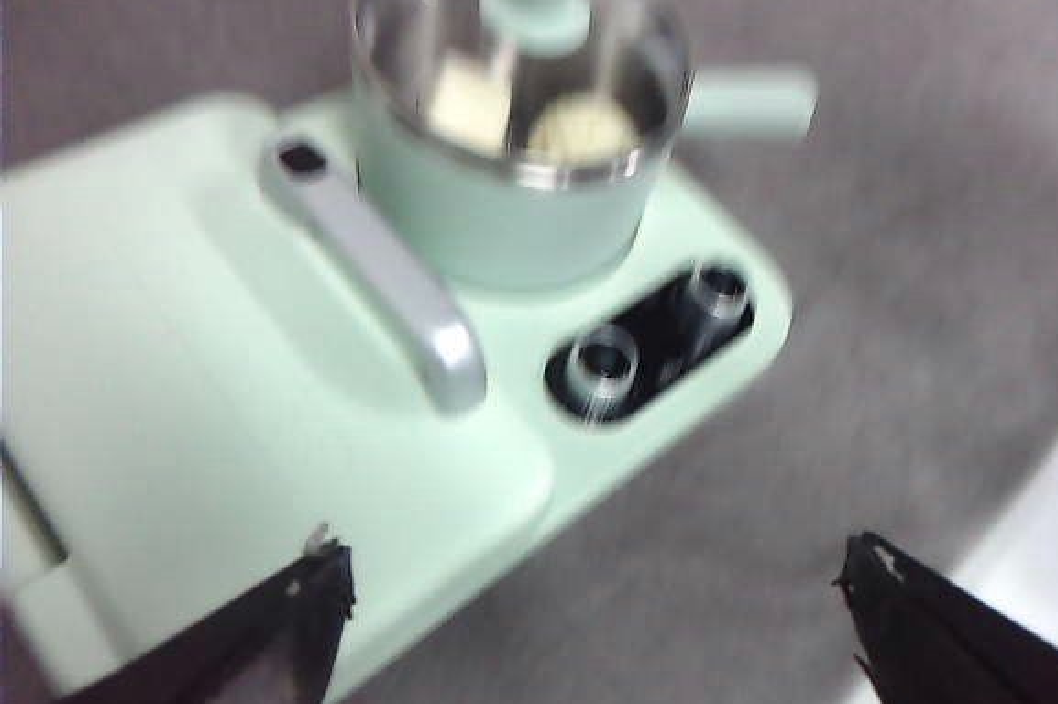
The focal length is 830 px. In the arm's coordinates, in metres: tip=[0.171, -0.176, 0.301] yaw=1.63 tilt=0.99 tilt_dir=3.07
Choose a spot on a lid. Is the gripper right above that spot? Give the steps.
Lid: pixel (510, 43)
Spot straight below the gripper: below the picture
Offset right in the picture ≈ -0.020 m
Offset up in the picture ≈ 0.275 m
Picture right, in the arm's axes = (cos(yaw), sin(yaw)) = (cos(1.63), sin(1.63)) = (-0.059, 0.998)
Picture up, in the arm's axes = (-sin(yaw), cos(yaw)) = (-0.998, -0.059)
Move = offset right · picture right + offset up · picture up = -0.020 · (-0.059, 0.998) + 0.275 · (-0.998, -0.059) = (-0.273, -0.036) m
Target = tip + move = (0.171, -0.176) + (-0.273, -0.036) = (-0.102, -0.212) m
Length of the move = √((-0.273)² + (-0.036)²) = 0.275 m
Lined up (within 0.02 m)? 0.275 ≥ 0.02, so no
